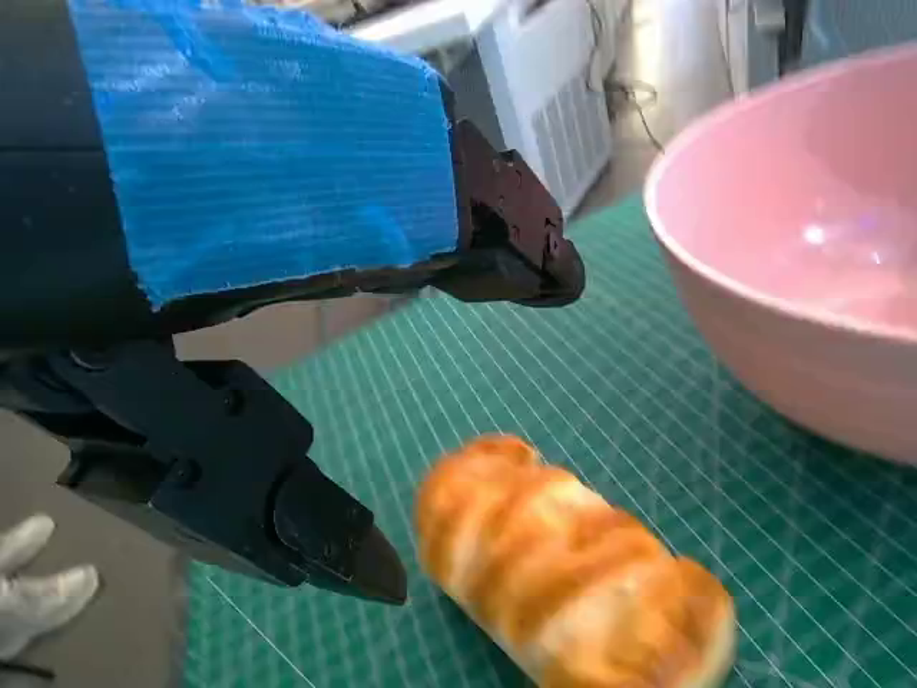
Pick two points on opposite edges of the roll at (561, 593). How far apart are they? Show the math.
Actual span: about 5.8 cm
Opposite edges: (513, 661), (622, 509)
Span in the image = sqrt((622 - 513)^2 + (661 - 509)^2) = 187 px
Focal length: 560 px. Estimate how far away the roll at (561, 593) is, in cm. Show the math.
Depth = focal length * actual span / span in the image = 560 * 5.8 / 187 = 17.4 cm
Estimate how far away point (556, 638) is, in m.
0.155
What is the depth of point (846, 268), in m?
0.249
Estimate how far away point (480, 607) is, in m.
0.178
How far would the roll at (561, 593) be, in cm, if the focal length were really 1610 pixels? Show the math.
Depth = focal length * actual span / span in the image = 1610 * 5.8 / 187 = 49.9 cm
